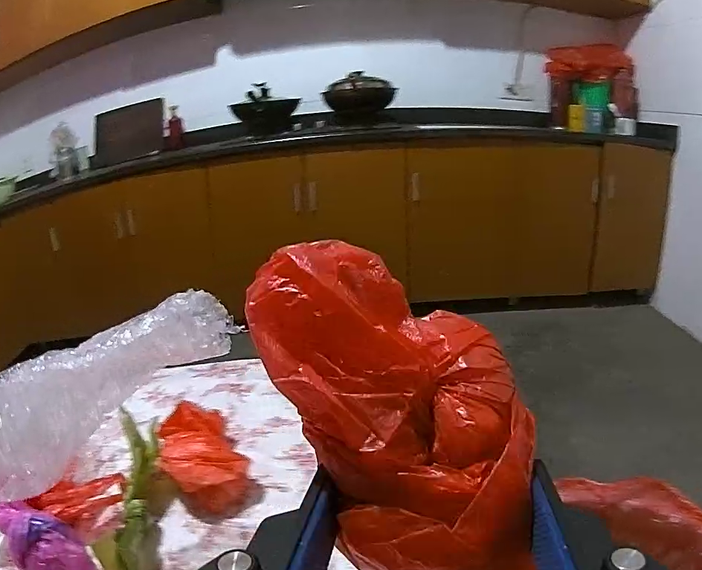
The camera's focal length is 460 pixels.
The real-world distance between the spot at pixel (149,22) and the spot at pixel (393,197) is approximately 60.6 inches.
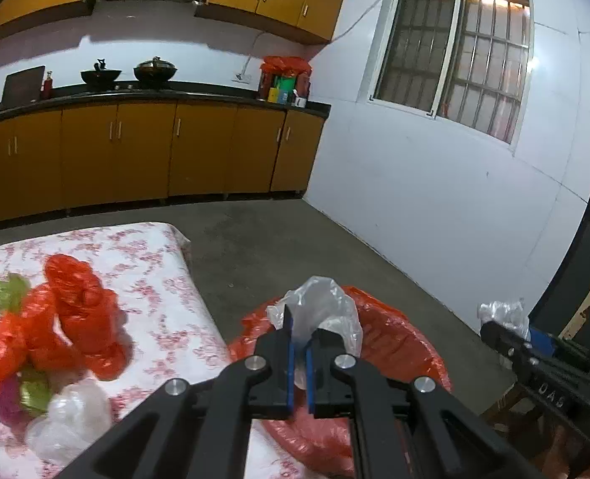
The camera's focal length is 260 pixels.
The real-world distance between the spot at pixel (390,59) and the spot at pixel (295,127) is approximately 37.7 inches.
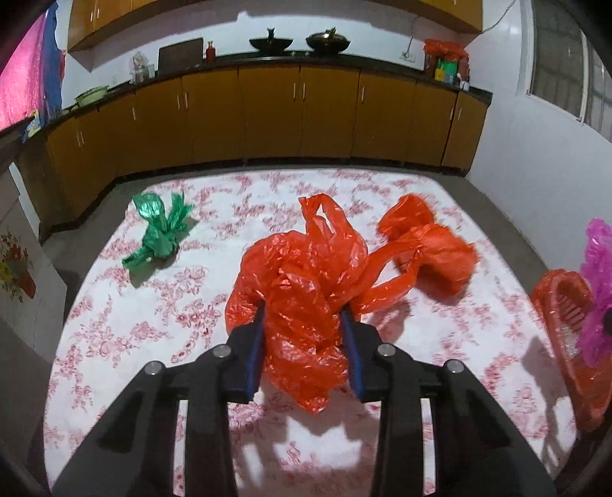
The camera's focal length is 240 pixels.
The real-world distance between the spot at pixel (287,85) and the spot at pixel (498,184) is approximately 67.9 inches.
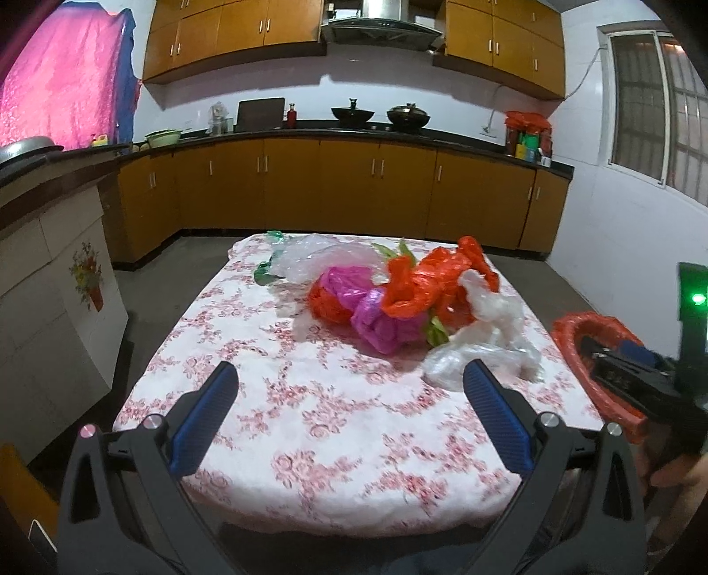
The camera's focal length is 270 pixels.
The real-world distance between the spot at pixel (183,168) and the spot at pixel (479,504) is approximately 88.3 inches.
